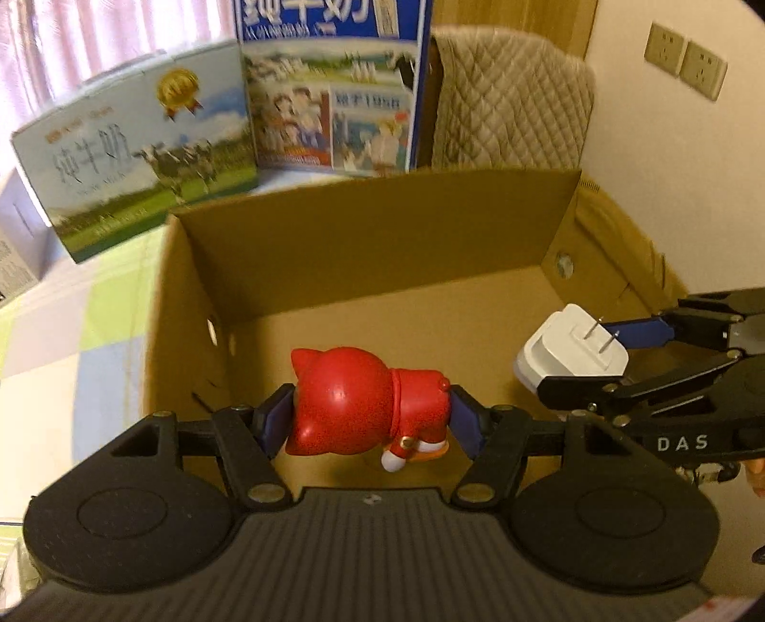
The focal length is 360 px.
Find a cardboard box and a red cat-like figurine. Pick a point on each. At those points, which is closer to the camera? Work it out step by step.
Cardboard box: at (152, 137), depth: about 30.1 cm
Red cat-like figurine: at (354, 405), depth: about 12.5 cm
Comparison: 12.5 < 30.1
Closer to the camera: red cat-like figurine
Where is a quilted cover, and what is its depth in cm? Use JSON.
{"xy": [516, 100], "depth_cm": 50.5}
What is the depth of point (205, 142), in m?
0.344
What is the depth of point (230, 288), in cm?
26.9
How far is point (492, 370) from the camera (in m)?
0.292
